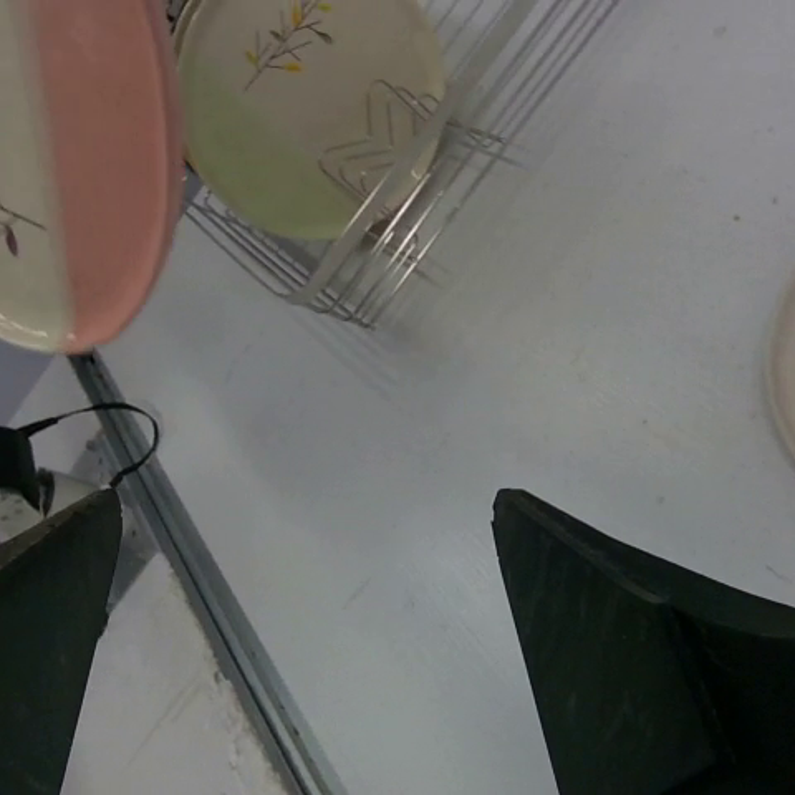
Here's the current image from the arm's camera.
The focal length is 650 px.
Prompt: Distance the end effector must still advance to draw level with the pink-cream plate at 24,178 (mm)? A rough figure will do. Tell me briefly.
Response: Looks like 141 millimetres.

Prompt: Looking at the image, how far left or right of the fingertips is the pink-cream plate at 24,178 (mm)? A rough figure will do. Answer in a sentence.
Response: I'd say 104 millimetres left.

